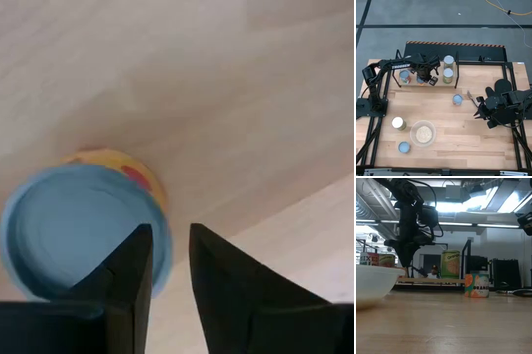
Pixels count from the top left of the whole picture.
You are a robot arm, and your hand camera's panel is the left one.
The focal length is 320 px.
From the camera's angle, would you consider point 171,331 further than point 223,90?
Yes

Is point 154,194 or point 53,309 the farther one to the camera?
point 154,194

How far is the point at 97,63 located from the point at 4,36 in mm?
39

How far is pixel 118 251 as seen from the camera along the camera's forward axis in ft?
0.266

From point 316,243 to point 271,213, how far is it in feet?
0.119

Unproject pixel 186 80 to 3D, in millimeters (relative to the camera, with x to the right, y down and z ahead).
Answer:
(3, -40, 132)

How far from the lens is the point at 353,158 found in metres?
0.193

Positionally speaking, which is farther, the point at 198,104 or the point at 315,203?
the point at 315,203

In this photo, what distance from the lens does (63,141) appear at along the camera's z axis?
135 millimetres

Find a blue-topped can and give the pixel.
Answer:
(80,234)

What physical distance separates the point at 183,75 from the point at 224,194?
55mm

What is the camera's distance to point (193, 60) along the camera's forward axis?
130 millimetres

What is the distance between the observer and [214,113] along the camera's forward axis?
0.136m

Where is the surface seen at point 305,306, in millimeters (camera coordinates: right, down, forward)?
(23, 23, 60)

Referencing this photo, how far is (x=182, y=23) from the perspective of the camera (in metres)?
0.125

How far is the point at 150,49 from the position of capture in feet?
0.417

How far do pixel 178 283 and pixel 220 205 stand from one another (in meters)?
0.084

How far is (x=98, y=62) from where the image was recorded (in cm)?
12.7
